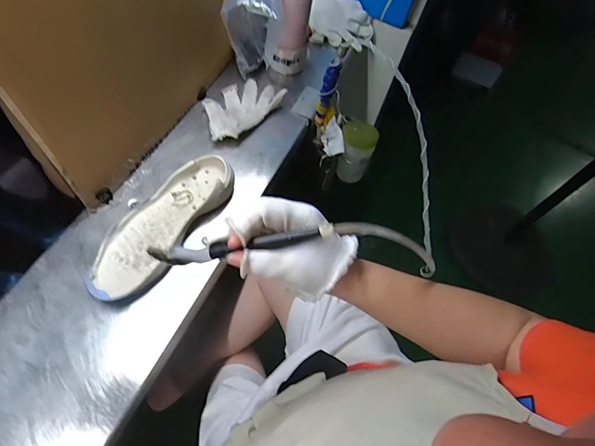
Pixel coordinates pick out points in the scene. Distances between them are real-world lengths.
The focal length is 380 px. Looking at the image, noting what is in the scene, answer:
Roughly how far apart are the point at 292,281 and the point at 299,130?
0.490 meters

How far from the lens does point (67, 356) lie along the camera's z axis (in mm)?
507

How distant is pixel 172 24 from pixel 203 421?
0.648 metres

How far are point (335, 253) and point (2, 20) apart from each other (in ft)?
1.285

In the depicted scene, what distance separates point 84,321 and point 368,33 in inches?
35.27

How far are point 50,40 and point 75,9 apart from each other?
51 millimetres

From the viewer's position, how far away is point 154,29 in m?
0.590

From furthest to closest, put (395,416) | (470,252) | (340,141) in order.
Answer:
1. (470,252)
2. (340,141)
3. (395,416)

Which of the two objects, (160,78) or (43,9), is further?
(160,78)

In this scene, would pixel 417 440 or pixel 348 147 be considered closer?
pixel 417 440

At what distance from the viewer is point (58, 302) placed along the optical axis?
538mm

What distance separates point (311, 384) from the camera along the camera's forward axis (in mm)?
485

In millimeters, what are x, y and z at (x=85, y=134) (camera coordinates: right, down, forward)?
(-299, -125, 533)

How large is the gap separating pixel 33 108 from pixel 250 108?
39.5 cm

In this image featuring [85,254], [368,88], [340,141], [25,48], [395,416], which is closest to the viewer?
[395,416]

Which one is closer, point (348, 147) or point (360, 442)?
point (360, 442)

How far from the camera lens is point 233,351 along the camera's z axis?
715 millimetres

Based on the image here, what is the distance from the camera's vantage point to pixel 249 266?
32.1 centimetres

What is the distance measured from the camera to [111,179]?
2.046 ft

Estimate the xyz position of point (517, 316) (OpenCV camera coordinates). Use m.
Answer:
(0.219, 0.093, 0.377)

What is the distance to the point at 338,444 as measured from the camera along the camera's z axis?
0.246m

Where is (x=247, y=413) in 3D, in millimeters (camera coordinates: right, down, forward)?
(-72, 272, 539)

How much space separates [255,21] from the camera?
2.466ft
